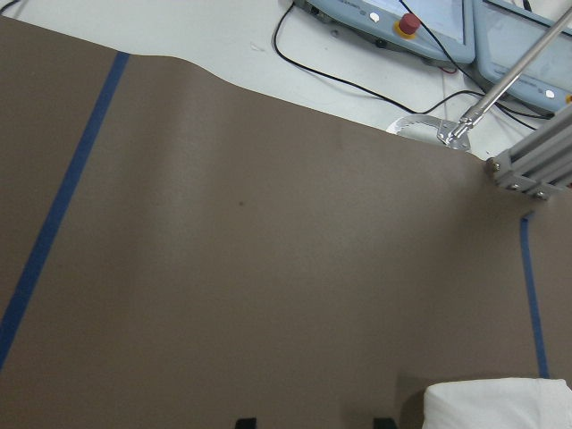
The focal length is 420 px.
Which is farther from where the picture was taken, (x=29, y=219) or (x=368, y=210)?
(x=368, y=210)

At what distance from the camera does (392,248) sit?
13.79 inches

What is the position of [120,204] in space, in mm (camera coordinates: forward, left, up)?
(293, 117, 9)

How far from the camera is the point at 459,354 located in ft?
1.07

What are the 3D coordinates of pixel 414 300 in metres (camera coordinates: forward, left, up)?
(0.335, -0.103, -0.067)

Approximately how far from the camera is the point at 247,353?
27.8 centimetres

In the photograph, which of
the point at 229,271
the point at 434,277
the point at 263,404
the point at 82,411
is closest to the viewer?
the point at 82,411

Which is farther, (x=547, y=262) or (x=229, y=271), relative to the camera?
(x=547, y=262)

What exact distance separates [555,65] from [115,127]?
0.73m

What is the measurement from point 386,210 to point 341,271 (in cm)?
7.6

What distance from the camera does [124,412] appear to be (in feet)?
0.79

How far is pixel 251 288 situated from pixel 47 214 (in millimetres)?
145

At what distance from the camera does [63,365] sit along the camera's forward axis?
24.2 centimetres

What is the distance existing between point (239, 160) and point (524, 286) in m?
0.28

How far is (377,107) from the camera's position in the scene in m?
0.57

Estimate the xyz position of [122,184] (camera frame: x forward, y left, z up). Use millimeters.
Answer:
(300, 118, 23)

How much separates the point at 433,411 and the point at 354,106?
391mm

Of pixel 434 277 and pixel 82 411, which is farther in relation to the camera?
pixel 434 277

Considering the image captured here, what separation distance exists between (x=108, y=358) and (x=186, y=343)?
0.05 meters

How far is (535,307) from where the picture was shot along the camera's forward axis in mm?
372

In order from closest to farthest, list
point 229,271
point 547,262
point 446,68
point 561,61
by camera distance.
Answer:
point 229,271
point 547,262
point 446,68
point 561,61

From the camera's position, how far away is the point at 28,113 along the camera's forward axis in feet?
0.98

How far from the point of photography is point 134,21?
0.50 metres
